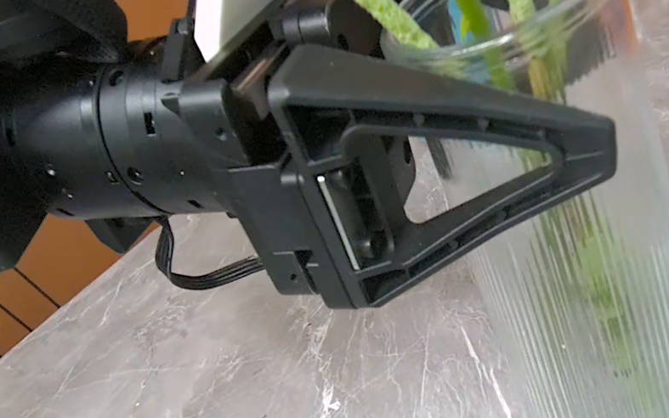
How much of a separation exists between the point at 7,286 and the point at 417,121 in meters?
0.676

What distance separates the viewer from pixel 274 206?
0.162m

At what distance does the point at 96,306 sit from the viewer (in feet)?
2.025

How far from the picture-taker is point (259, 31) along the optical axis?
17.6 cm

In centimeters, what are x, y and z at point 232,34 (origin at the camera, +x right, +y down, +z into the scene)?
(-2.5, -4.2, 17.2)

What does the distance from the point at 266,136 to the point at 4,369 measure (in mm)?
559

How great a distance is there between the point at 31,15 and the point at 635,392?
0.222 meters

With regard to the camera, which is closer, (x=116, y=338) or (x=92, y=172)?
(x=92, y=172)

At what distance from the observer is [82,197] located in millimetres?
223

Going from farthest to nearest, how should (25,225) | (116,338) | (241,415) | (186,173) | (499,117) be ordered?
(116,338) → (241,415) → (25,225) → (186,173) → (499,117)

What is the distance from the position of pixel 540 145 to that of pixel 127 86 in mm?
131

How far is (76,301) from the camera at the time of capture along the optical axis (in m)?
0.647

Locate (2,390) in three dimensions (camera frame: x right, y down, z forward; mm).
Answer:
(-291, 160, 583)

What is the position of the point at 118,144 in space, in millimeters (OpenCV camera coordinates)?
(-64, -17, 204)

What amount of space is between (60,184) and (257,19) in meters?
0.094

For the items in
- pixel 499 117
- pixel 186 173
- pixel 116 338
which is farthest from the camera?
pixel 116 338

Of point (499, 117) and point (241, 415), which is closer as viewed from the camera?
point (499, 117)

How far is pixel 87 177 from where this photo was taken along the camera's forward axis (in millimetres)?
216

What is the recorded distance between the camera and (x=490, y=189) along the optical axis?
163 millimetres

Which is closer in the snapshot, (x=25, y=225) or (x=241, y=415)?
(x=25, y=225)

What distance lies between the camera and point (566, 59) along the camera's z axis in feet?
0.470

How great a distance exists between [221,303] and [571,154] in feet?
1.353

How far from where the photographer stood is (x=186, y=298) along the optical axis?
54.4 cm
